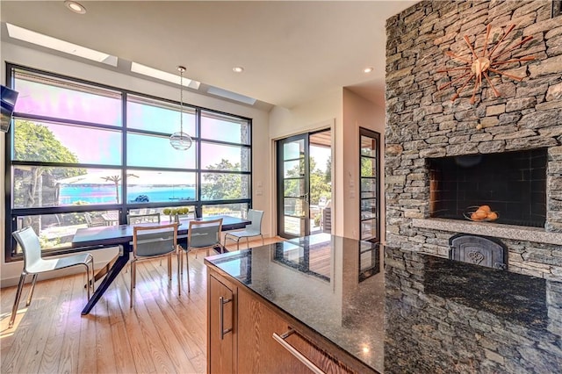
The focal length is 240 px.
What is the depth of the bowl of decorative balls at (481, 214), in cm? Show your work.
Edge pixels: (463, 214), (498, 214)
Actual size: about 32.0 cm
Apparent size = 498 - 463 = 35 px
Depth = focal length * actual size / apparent size = 240 * 32.0 / 35 = 219.4 cm
